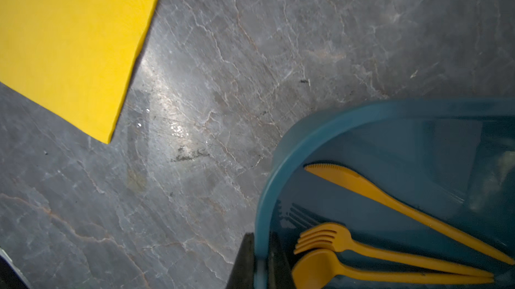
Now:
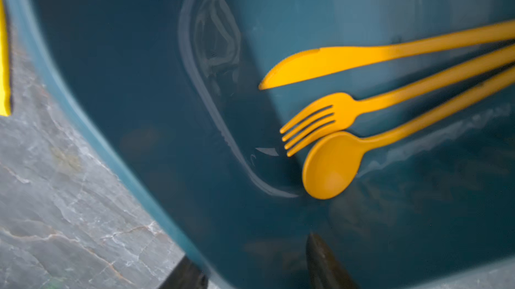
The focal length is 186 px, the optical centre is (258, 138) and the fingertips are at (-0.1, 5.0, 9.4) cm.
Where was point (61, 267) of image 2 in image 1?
[102, 268]
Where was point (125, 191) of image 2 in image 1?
[173, 210]
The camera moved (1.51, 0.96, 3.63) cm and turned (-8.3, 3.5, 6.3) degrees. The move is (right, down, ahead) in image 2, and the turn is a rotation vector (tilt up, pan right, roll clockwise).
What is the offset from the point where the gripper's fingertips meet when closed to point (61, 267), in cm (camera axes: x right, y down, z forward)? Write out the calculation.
Match in image 1: (102, 268)
Lens distortion: small
Without the rotation = (102, 268) rotated by (8.3, -3.5, -6.3) degrees = (111, 252)
Parallax in x = 111 - 61 = 50 px
Pixels from centre = 111 - 258 = -147 px
Depth = (focal length · move right - pixels from centre · move ahead) / parallax = (186 · 1.51 - (-147) · 3.63) / 50 = (280.86 - (-533.61)) / 50 = 814.47 / 50 = 16.3 cm
Right of the camera ≈ -17.3 cm
Down from the camera ≈ 10.6 cm
From the fingertips = (right, down, depth) - fingertips = (-17.3, 10.6, 16.3) - (-0.1, 5.0, 9.4) = (-17.2, 5.6, 6.9) cm
If I closed now, would that point be between the fingertips? no
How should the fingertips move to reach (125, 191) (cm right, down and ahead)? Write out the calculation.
Match in image 1: (173, 210)
Lens distortion: small
Without the rotation = (173, 210) rotated by (8.3, -3.5, -6.3) degrees = (170, 191)
Parallax in x = 170 - 125 = 45 px
Pixels from centre = 170 - 258 = -88 px
Depth = (focal length · move right - pixels from centre · move ahead) / parallax = (186 · 1.51 - (-88) · 3.63) / 45 = (280.86 - (-319.44)) / 45 = 600.3 / 45 = 13.3 cm
Right of the camera ≈ -9.5 cm
Down from the camera ≈ 3.6 cm
From the fingertips = (right, down, depth) - fingertips = (-9.5, 3.6, 13.3) - (-0.1, 5.0, 9.4) = (-9.4, -1.4, 3.9) cm
If I closed now, would that point be between the fingertips? no
